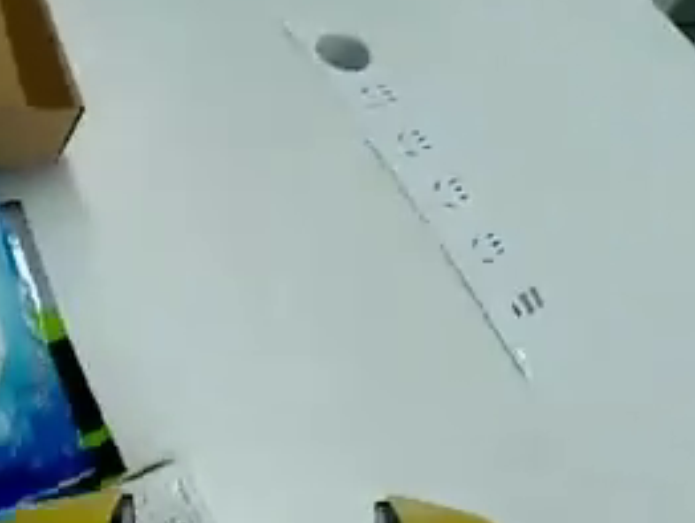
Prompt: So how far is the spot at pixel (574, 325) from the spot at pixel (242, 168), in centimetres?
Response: Around 22.8 centimetres.

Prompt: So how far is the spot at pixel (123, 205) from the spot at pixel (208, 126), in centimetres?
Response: Around 7.5 centimetres.

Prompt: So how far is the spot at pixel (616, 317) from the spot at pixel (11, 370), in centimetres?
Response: Around 35.7 centimetres.

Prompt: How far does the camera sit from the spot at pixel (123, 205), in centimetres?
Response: Somewhere near 27.7 centimetres.

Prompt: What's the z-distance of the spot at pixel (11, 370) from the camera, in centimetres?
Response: Looks like 17.2 centimetres.

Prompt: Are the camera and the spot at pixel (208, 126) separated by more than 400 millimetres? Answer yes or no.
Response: no

